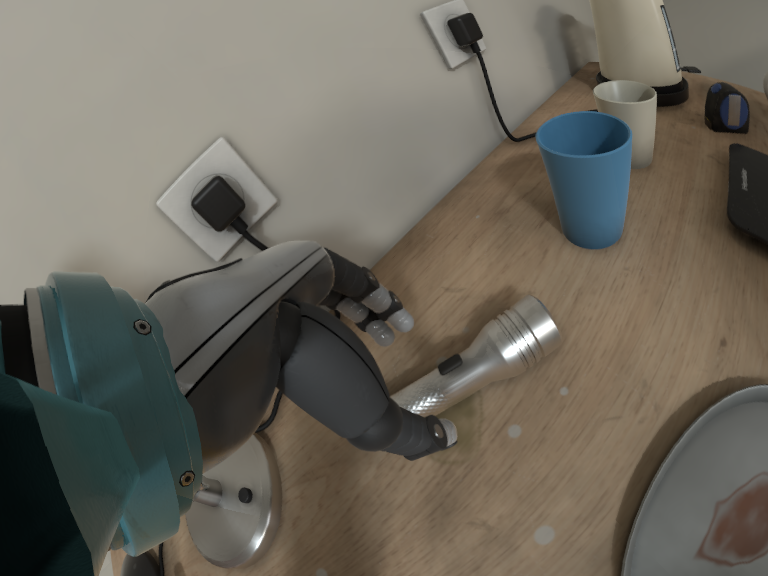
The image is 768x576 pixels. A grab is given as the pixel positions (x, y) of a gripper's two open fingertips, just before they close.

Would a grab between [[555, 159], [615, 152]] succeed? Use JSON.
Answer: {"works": false, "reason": "too_narrow"}

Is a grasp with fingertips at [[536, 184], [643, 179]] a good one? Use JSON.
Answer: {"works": true}

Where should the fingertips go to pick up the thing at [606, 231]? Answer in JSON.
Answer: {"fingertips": [[537, 166], [638, 163]]}

